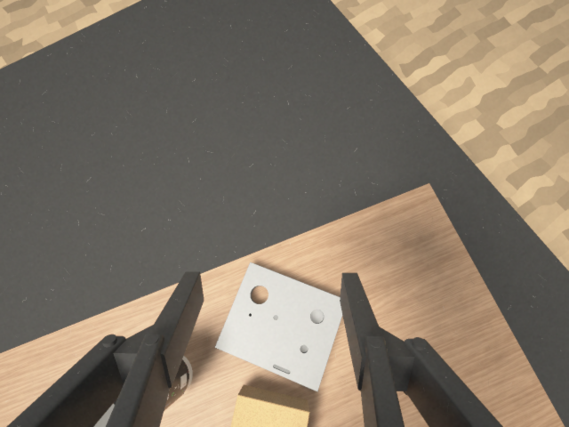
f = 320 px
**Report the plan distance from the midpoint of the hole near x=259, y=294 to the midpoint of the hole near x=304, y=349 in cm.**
9.2 cm

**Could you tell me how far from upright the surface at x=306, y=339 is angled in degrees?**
90°

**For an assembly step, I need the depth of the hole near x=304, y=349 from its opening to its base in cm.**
0.8 cm

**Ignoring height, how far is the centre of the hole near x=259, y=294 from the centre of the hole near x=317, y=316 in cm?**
8.3 cm

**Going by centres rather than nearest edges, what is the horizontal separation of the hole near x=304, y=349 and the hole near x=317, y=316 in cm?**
4.5 cm

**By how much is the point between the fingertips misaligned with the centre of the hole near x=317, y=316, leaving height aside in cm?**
5.3 cm

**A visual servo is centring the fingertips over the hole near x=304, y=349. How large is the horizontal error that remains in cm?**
7.2 cm

